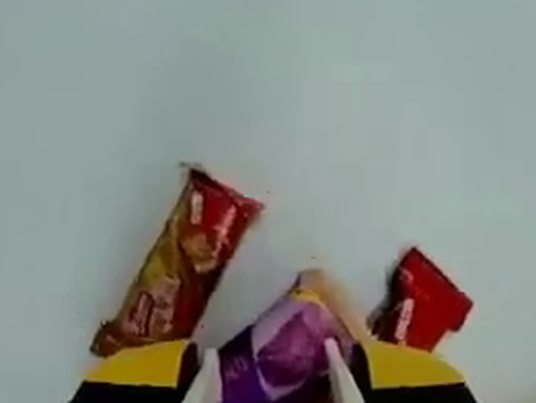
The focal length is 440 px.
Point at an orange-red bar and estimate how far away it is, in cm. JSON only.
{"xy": [175, 264], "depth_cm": 14.9}
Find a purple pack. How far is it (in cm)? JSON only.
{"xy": [278, 364], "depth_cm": 13.1}
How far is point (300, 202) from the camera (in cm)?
17.3
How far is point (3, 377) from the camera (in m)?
0.139
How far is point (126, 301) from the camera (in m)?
0.147
